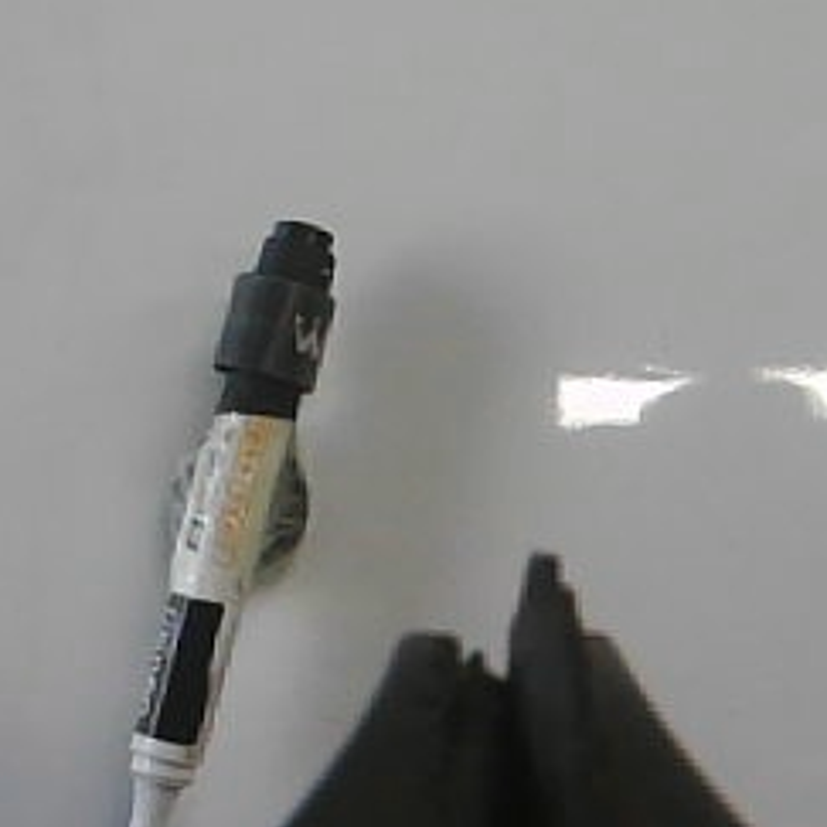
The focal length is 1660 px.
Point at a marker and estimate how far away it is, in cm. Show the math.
Position in the image: (273, 338)
Opposite edges: (174, 547), (253, 567)
Size in pixels = √((253 - 174)² + (567 - 547)²) = 81 px
Physical size ≈ 1.7 cm
Depth = focal length · physical size / size in pixels = 1660 · 1.7 / 81 = 34.8 cm
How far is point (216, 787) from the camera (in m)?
0.360
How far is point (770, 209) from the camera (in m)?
0.377
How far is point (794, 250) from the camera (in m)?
0.376
